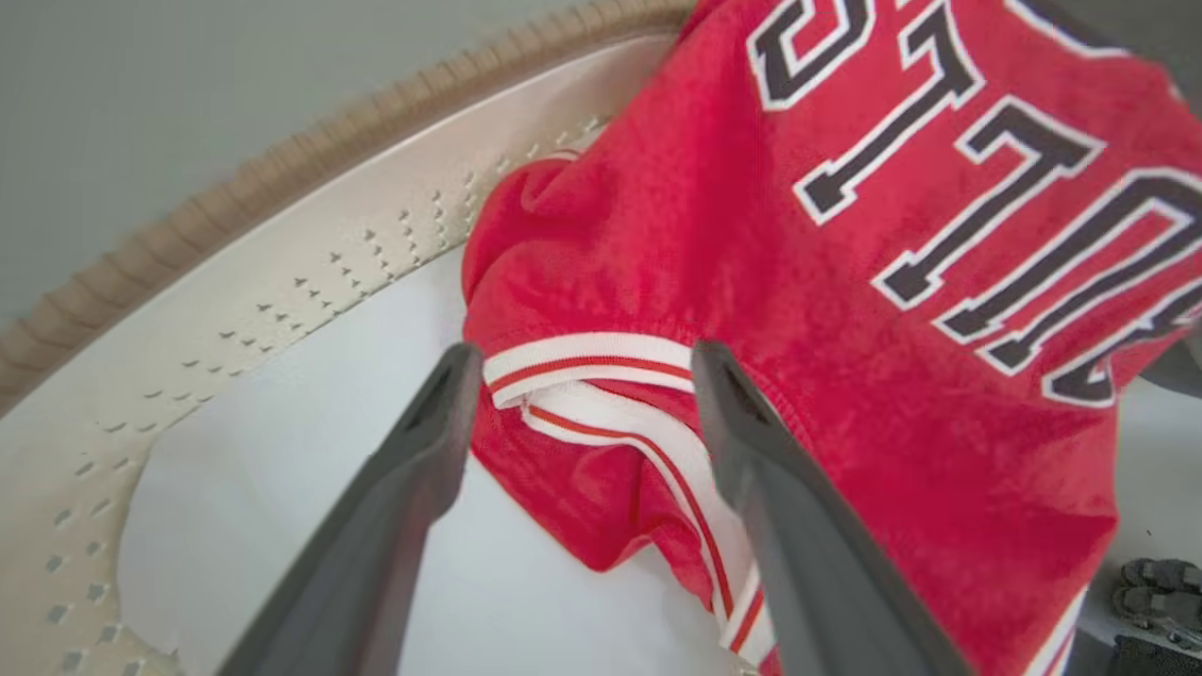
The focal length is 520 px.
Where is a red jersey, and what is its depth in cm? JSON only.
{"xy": [904, 195], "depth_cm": 13.9}
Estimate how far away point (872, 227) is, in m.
0.14
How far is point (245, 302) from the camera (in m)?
0.15
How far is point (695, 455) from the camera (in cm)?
19.6
